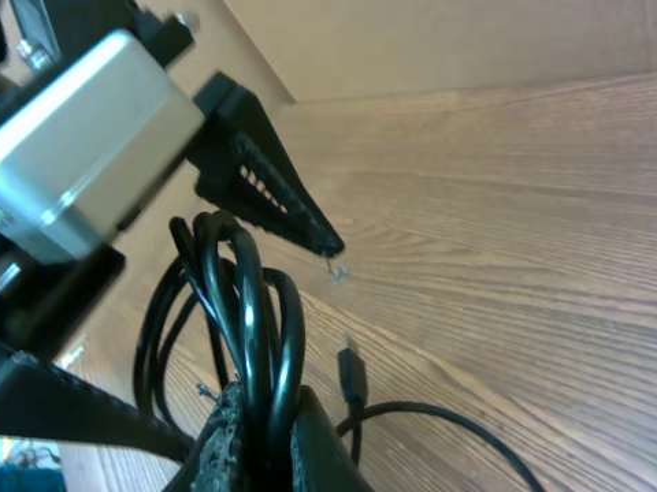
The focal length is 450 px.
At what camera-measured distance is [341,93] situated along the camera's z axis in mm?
872

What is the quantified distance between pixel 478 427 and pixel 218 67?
878mm

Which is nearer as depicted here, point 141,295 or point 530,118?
point 530,118

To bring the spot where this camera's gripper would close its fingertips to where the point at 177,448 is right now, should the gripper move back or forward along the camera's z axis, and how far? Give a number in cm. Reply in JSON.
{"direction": "forward", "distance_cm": 4.4}

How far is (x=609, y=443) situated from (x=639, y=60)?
15.52 inches

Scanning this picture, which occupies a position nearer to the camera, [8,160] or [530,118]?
[8,160]

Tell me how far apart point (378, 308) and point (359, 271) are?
67 millimetres

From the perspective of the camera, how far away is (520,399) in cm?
36.5

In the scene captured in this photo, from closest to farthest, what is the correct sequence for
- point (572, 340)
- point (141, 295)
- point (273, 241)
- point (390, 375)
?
point (572, 340)
point (390, 375)
point (273, 241)
point (141, 295)

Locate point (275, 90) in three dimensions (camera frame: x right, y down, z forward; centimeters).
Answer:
(-12.7, -36.9, 104.5)

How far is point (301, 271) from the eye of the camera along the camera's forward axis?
2.026 ft

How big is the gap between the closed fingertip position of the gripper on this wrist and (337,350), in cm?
41.1

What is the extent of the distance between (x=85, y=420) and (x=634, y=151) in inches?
19.83

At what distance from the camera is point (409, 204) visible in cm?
57.6

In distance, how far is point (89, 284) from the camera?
16.2 cm

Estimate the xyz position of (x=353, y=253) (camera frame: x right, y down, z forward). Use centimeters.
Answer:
(3.1, 1.0, 58.1)

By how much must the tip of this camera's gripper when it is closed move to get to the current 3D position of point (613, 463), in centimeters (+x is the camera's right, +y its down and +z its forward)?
(19.6, 10.9, 21.7)

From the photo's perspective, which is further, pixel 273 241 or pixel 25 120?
pixel 273 241

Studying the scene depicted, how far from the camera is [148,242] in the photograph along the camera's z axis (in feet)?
3.084

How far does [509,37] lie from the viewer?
21.93 inches

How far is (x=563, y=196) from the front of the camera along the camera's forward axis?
460mm

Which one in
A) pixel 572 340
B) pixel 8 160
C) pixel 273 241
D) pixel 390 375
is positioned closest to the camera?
pixel 8 160

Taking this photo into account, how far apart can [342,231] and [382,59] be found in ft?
1.002

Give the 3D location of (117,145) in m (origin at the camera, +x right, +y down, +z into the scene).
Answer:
(-0.041, -0.019, 0.082)

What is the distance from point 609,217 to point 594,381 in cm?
15.5

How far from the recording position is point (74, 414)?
0.118 meters

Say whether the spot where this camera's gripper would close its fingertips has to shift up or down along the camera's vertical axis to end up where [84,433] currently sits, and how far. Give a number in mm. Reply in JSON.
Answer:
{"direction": "down", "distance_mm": 20}
